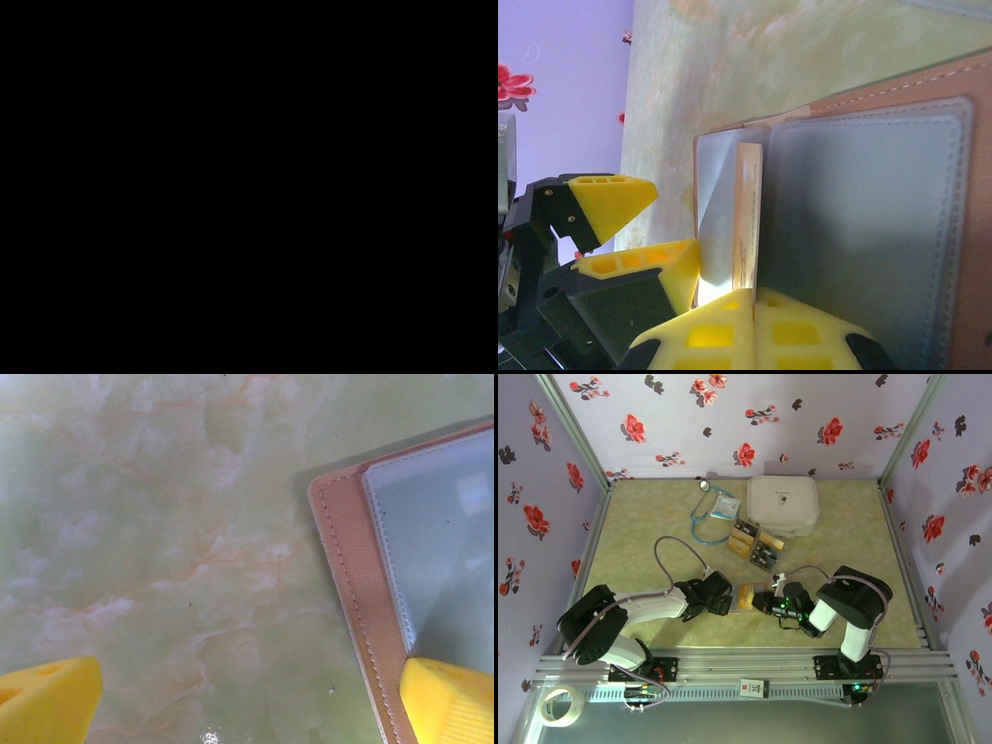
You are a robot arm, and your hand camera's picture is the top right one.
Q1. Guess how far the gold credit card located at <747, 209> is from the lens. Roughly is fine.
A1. approximately 10 cm

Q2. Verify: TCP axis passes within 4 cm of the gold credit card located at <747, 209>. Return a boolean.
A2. true

